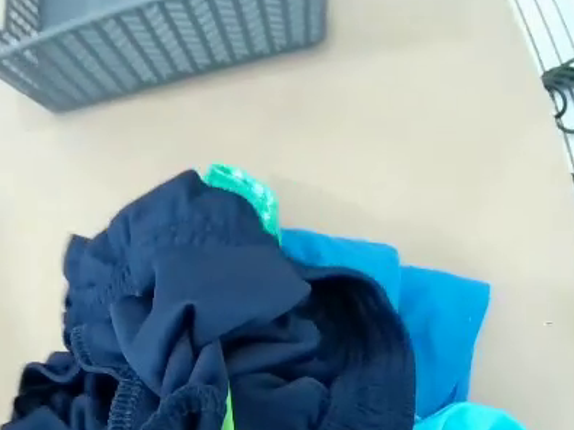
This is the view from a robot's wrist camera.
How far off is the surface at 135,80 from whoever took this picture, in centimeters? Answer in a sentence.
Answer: Relative to the camera, the surface at 135,80 sits at a depth of 44.5 centimeters.
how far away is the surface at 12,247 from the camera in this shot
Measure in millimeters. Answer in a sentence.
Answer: The depth of the surface at 12,247 is 446 millimeters.
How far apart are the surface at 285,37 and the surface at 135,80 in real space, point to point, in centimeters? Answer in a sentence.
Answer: As the crow flies, the surface at 285,37 to the surface at 135,80 is 13.6 centimeters.
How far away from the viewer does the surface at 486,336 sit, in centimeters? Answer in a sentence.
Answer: The surface at 486,336 has a depth from the camera of 39.3 centimeters.
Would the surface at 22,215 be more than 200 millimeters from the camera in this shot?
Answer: Yes
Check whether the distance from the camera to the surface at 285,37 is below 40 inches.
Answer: Yes
